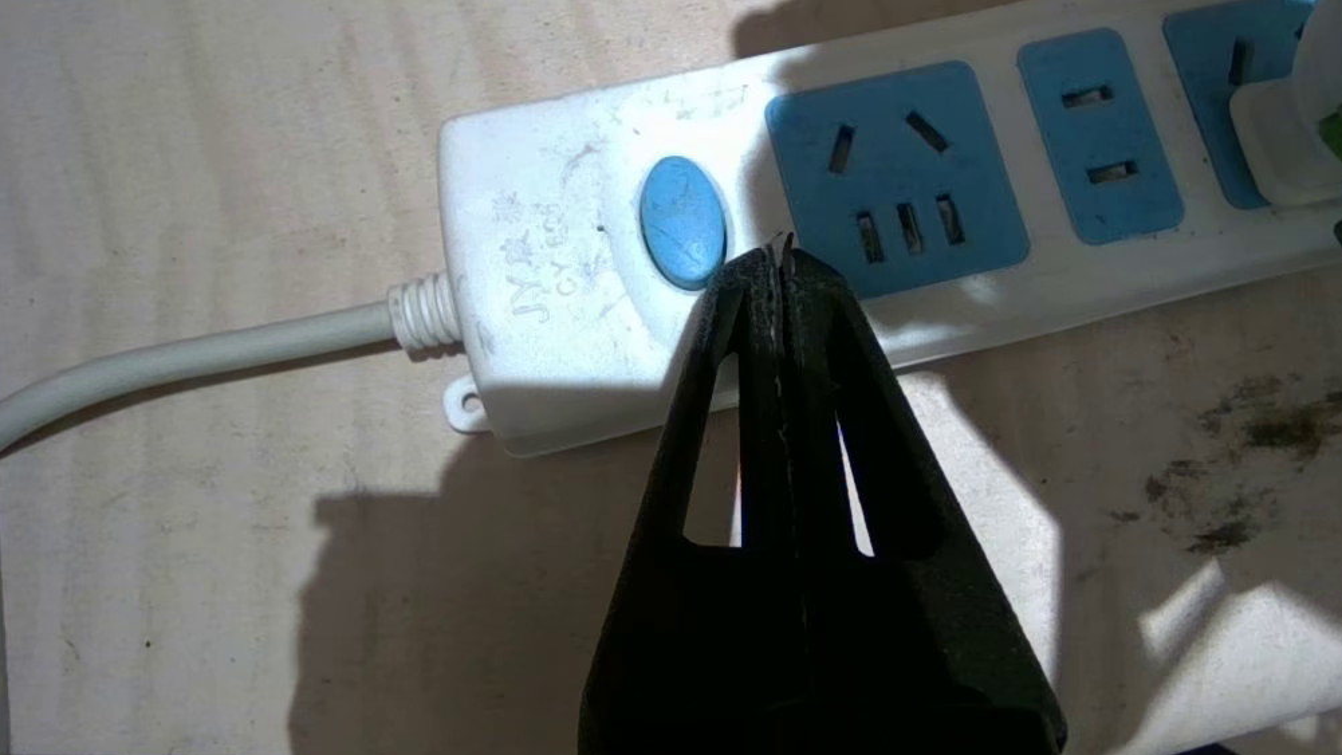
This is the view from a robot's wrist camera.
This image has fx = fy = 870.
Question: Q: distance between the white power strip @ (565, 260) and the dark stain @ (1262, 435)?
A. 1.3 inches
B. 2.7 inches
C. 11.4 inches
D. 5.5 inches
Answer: D

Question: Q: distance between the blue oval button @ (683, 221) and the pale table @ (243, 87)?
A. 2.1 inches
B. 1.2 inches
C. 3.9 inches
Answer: C

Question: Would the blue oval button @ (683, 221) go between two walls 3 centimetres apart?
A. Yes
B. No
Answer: A

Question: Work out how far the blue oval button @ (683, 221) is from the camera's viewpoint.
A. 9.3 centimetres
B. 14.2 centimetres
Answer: B

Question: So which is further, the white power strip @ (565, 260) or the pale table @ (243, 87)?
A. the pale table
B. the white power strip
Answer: A

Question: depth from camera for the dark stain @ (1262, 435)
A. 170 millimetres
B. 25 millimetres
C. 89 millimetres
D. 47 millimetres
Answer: A

